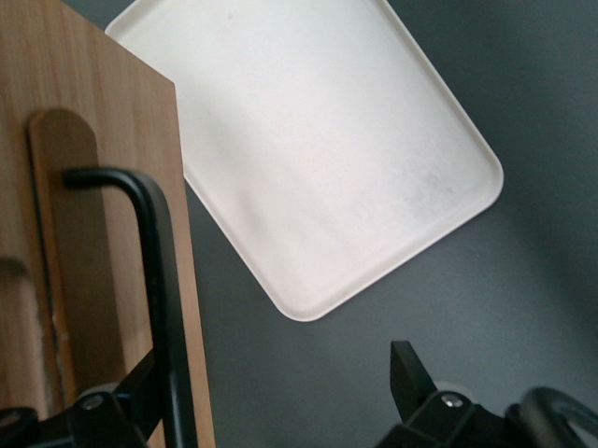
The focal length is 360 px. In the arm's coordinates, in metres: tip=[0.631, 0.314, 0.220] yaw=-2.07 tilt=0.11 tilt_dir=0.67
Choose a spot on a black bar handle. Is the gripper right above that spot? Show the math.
Black bar handle: pixel (161, 280)
Where the gripper would land: (317, 254)
Gap right in the picture ≈ -0.034 m
Gap up in the picture ≈ 0.037 m (measured parallel to the ground, though from here the point appears below the landing spot)
Picture right, in the arm's axes = (cos(yaw), sin(yaw)) = (cos(-2.07), sin(-2.07)) = (-0.479, -0.878)
Picture up, in the arm's axes = (-sin(yaw), cos(yaw)) = (0.878, -0.479)
Move = gap right × picture right + gap up × picture up = -0.034 × (-0.479, -0.878) + 0.037 × (0.878, -0.479) = (0.049, 0.012) m
Goal = tip + move = (0.631, 0.314) + (0.049, 0.012) = (0.680, 0.326) m
Distance to move = √(0.049² + 0.012²) = 0.050 m
Lined up (within 0.02 m)? 0.050 ≥ 0.02, so no
